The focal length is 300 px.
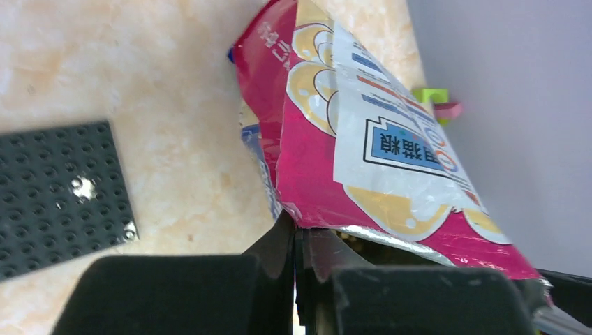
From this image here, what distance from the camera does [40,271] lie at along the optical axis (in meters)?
0.28

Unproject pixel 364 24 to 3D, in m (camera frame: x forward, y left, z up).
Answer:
(0.482, -0.101, 0.229)

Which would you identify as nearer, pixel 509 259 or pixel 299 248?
pixel 299 248

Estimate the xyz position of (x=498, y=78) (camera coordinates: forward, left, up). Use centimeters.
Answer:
(53.8, -35.7, 16.1)

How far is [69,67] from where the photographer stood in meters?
0.29

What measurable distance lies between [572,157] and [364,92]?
0.54 metres

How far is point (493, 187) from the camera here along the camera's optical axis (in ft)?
2.12

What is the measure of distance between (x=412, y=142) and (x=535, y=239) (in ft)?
2.15

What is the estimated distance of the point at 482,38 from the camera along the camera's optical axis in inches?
20.79

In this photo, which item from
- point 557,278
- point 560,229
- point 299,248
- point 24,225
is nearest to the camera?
point 299,248

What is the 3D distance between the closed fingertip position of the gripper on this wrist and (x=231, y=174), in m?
0.25

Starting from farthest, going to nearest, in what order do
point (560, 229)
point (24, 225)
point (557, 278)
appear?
point (560, 229), point (24, 225), point (557, 278)

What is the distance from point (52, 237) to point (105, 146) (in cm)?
9.7

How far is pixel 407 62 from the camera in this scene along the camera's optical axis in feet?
1.78

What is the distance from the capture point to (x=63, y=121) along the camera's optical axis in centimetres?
28.6

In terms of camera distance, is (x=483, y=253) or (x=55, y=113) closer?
(x=483, y=253)

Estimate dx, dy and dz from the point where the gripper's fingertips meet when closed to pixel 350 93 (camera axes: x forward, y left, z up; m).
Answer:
(0.016, -0.027, 0.060)

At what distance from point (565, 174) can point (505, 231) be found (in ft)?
0.64

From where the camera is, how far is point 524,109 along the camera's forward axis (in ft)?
1.74

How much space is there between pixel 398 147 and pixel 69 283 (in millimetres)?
345

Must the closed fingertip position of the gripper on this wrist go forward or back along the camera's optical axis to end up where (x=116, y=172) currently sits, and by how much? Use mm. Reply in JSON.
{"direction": "forward", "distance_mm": 154}

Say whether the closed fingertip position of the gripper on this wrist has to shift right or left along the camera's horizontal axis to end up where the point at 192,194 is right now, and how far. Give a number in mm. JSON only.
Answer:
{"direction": "left", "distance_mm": 129}

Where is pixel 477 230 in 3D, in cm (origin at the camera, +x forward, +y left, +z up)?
(15.1, -8.9, -3.2)

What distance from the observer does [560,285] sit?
7.92 inches

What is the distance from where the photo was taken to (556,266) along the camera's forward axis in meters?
0.62

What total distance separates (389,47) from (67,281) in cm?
54.8

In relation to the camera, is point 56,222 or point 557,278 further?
point 56,222
